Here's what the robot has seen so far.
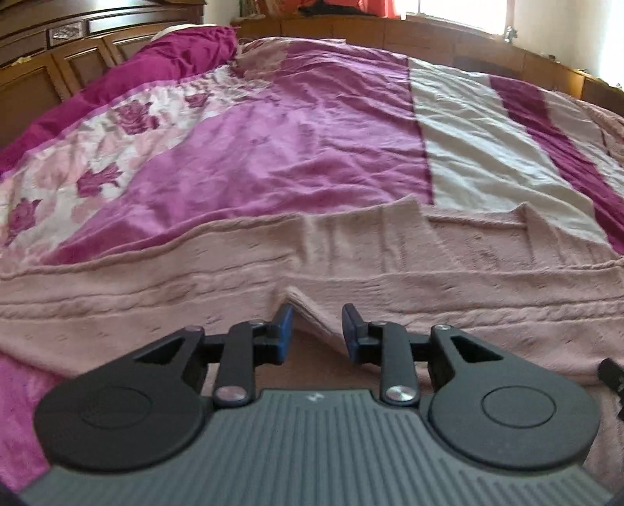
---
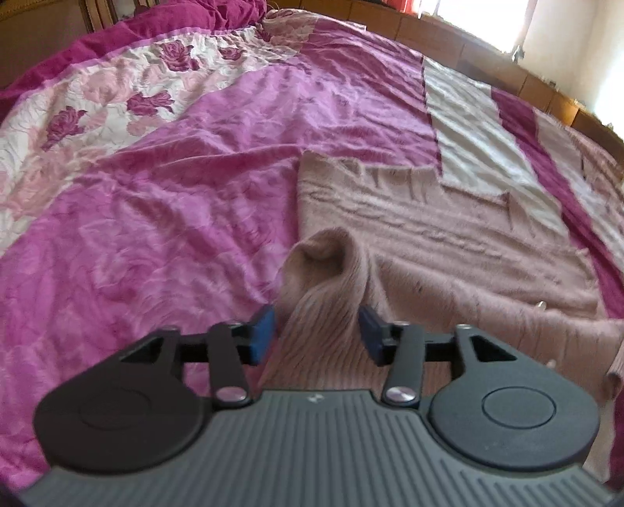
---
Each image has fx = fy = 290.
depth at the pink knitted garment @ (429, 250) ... 25 cm.
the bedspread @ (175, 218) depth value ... 23 cm.
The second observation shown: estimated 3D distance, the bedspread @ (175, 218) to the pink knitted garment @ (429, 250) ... 23 cm.
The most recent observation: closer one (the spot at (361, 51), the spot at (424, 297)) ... The spot at (424, 297).
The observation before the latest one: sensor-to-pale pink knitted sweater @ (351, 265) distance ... 23 cm.
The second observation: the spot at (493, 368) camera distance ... 6 cm.
